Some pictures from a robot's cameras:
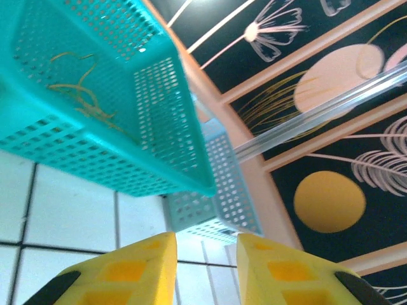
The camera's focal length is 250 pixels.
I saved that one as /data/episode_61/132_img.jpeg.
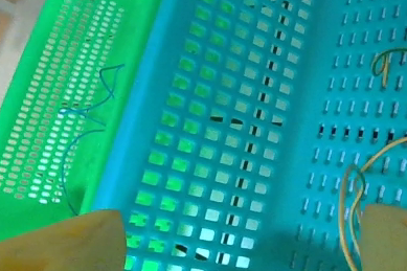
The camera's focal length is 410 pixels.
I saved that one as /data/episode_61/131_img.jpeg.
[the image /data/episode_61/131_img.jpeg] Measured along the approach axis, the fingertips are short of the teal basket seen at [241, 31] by 6.7 inches.
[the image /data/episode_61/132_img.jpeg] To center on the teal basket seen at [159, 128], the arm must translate left.
